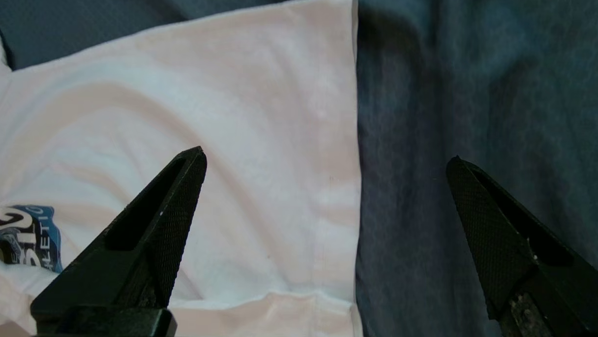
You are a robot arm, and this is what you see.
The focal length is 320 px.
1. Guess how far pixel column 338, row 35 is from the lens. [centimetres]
17.2 centimetres
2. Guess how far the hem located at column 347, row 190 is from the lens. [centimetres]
18.6 centimetres
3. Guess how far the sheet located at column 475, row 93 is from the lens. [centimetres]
13.8 centimetres
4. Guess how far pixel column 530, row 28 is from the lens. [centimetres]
14.2 centimetres
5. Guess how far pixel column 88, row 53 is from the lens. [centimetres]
28.7 centimetres
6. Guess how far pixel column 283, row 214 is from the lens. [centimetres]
20.7 centimetres
